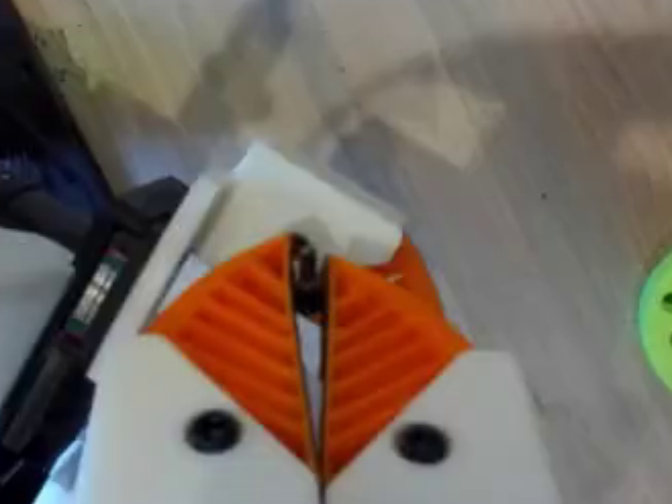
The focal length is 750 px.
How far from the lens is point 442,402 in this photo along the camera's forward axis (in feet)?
0.50

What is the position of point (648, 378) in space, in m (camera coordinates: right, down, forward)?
(0.157, 0.064, 0.384)

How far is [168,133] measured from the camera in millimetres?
403

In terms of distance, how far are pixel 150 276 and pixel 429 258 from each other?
8.09 inches

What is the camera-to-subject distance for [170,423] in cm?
14.2

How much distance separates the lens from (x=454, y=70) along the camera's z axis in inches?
14.40

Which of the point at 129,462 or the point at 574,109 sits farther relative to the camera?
the point at 574,109

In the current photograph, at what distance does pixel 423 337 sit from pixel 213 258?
0.08 meters

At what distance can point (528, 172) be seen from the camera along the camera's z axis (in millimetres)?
371

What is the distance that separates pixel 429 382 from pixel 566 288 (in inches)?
9.56

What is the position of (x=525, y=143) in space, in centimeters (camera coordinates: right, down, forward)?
(9.2, -5.3, 36.7)

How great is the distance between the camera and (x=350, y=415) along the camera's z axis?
0.492 ft

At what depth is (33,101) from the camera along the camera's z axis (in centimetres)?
40.1

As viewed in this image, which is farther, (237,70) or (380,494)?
(237,70)

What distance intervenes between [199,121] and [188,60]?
0.03 metres

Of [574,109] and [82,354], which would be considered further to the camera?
[574,109]

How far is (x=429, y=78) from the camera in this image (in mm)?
369

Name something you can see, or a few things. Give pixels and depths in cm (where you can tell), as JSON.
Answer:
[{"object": "small dark screw", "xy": [301, 270]}, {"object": "white holder", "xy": [278, 192], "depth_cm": 21.4}]
